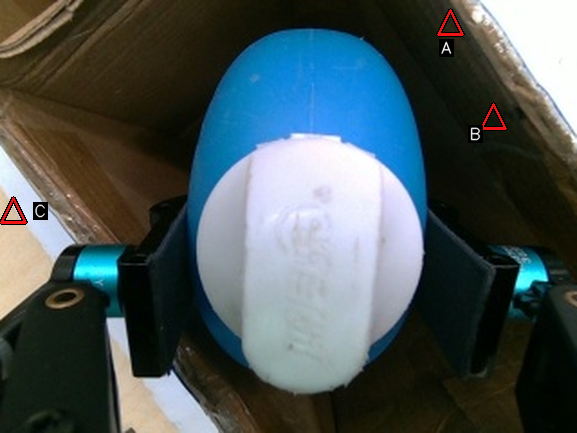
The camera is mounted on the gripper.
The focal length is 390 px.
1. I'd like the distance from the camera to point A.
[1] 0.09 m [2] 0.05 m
[1] 0.09 m
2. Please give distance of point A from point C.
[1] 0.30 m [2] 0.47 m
[1] 0.30 m
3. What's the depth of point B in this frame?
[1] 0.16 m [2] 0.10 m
[2] 0.10 m
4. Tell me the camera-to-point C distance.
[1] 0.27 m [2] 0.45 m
[1] 0.27 m
